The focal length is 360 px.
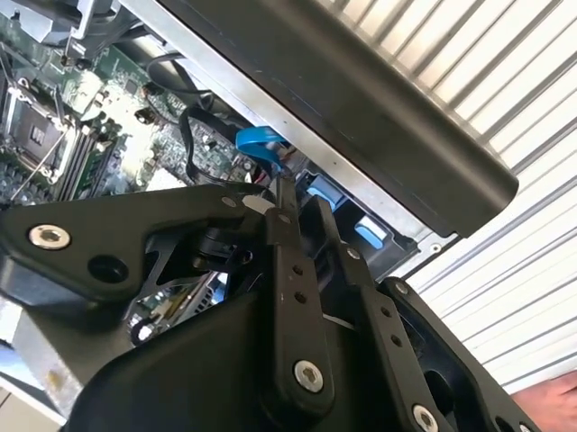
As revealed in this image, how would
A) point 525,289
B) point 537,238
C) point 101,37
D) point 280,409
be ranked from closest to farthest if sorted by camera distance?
1. point 280,409
2. point 101,37
3. point 537,238
4. point 525,289

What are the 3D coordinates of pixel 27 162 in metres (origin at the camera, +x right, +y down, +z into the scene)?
(-0.300, -0.060, 0.408)

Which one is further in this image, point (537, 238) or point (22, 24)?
point (537, 238)

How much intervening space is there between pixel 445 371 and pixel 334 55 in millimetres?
117

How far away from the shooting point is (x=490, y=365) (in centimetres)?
39.5

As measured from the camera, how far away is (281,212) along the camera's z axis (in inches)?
4.79

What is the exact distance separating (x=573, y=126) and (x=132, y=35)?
31.5 cm

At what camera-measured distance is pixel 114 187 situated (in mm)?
398

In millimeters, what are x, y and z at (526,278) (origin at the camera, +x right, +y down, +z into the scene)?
(226, 61, 335)

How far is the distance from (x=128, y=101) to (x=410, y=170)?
0.966 feet

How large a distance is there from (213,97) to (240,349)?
28.2 cm

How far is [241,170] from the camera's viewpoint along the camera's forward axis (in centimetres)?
34.2

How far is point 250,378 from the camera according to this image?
68 mm

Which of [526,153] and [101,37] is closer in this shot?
[101,37]

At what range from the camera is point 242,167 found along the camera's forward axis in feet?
1.114

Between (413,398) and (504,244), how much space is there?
310 millimetres

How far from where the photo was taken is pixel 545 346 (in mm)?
364

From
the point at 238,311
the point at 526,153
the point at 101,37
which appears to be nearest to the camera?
the point at 238,311

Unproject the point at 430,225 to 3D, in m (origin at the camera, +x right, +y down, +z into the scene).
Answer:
(0.064, 0.005, 0.159)

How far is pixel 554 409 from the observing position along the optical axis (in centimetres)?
51.4

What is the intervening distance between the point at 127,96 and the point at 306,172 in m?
0.246

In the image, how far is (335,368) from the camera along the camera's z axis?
79mm

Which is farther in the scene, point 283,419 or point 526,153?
point 526,153
